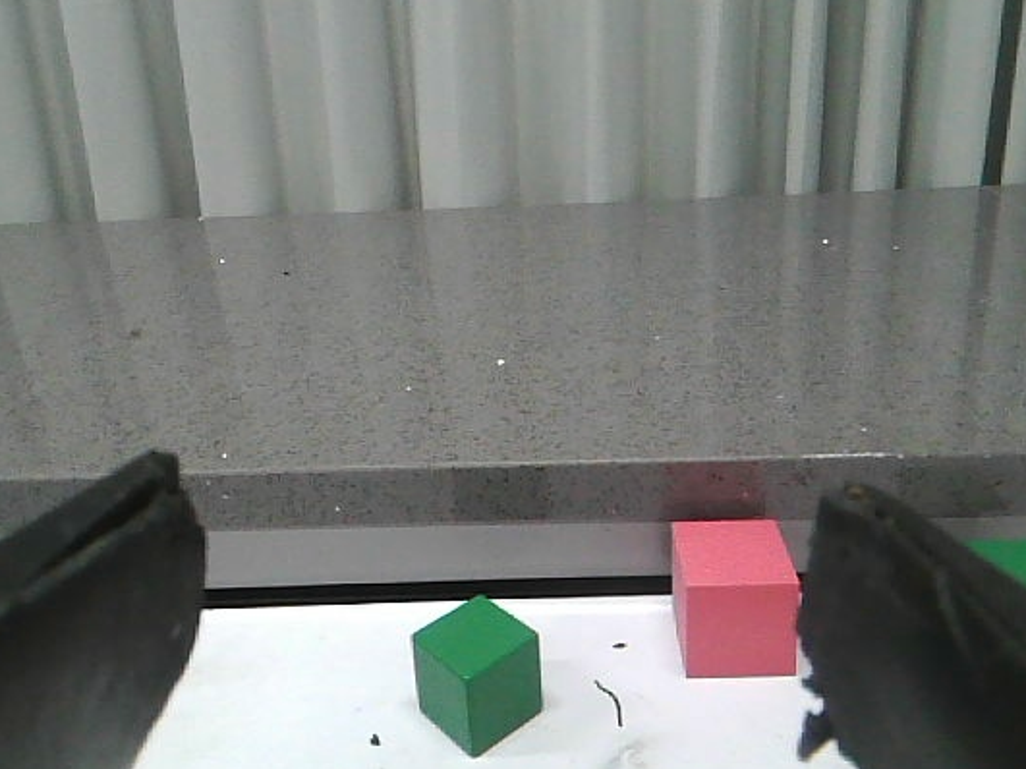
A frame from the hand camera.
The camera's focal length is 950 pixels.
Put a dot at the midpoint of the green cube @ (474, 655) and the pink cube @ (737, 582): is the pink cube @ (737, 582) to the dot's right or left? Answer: right
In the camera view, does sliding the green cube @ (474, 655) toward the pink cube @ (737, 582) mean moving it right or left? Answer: right
